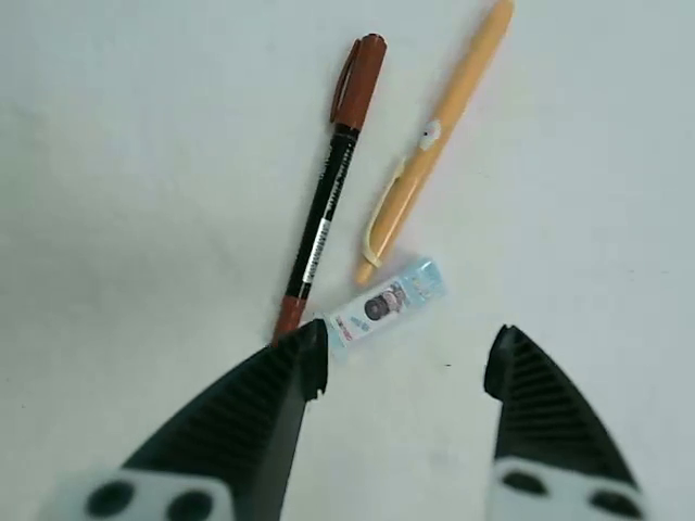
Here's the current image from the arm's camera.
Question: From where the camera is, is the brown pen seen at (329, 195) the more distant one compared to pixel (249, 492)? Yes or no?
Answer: yes

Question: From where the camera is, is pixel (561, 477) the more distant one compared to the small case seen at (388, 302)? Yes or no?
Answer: no

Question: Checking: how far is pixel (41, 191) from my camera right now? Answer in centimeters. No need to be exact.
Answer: Pixel (41, 191) sits about 21 cm away.

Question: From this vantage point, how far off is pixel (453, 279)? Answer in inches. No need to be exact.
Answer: I'd estimate 9 in.

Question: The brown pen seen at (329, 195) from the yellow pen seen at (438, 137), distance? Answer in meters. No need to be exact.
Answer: Looks like 0.06 m.

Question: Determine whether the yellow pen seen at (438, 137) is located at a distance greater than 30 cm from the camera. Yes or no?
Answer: no

